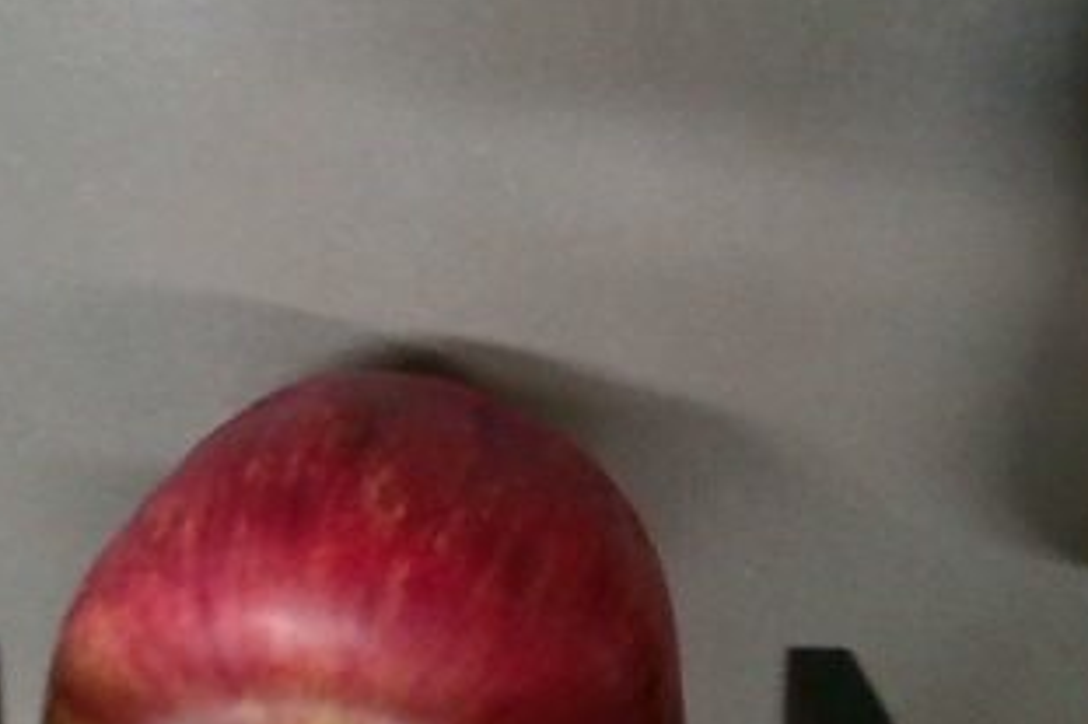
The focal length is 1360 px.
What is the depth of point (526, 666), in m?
0.129
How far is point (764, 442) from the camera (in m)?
0.185
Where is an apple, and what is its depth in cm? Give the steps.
Position in the image: (369, 683)
Endpoints: (47, 703), (680, 703)
Span in pixels = 680 - 47 = 633 px
Real span ≈ 6.5 cm
Depth = focal length · real span / span in pixels = 1360 · 6.5 / 633 = 14.0 cm
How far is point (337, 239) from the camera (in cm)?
18.6
